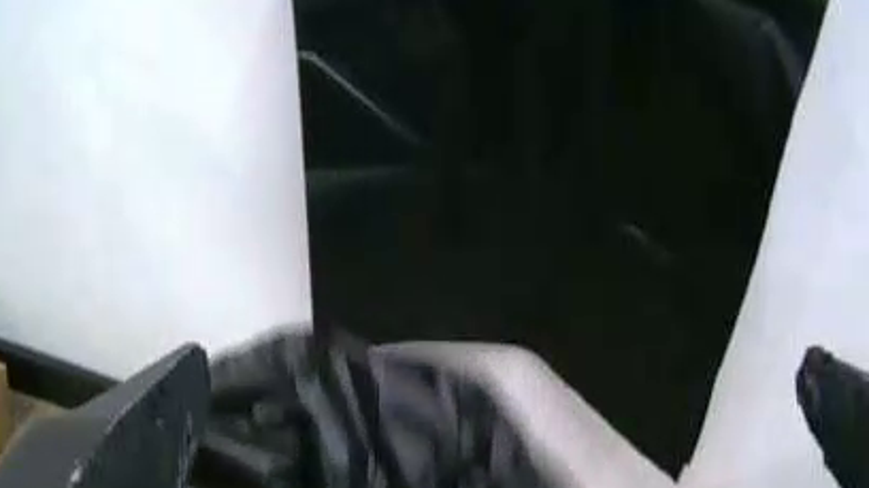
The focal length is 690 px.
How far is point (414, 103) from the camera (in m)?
0.445
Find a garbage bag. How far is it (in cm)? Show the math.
Pixel: (556, 30)
Edge pixels: (305, 155), (780, 155)
Size in pixels = 780 - 305 = 475 px
Actual size ≈ 28.3 cm
Distance = focal length × actual size / size in pixels = 690 × 28.3 / 475 = 41.1 cm
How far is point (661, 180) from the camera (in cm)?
40.2
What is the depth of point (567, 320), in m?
0.488
